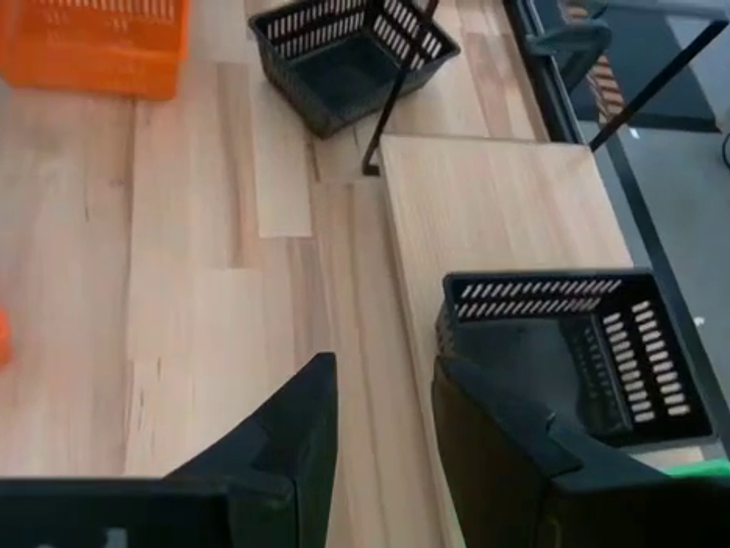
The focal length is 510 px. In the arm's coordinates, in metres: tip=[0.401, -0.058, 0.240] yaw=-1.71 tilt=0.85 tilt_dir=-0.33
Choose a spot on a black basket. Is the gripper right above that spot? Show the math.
Black basket: pixel (570, 333)
Where the gripper would land: (279, 483)
Gap right in the picture ≈ 0.200 m
Gap up in the picture ≈ 0.102 m
Picture right, in the arm's axes = (cos(yaw), sin(yaw)) = (cos(-1.71), sin(-1.71)) = (-0.139, -0.990)
Picture up, in the arm's axes = (-sin(yaw), cos(yaw)) = (0.990, -0.139)
Move = gap right × picture right + gap up × picture up = 0.200 × (-0.139, -0.990) + 0.102 × (0.990, -0.139) = (0.073, -0.212) m
Target = tip + move = (0.401, -0.058) + (0.073, -0.212) = (0.474, -0.270) m
Distance to move = √(0.073² + (-0.212)²) = 0.224 m
Lined up (within 0.02 m)? 0.224 ≥ 0.02, so no
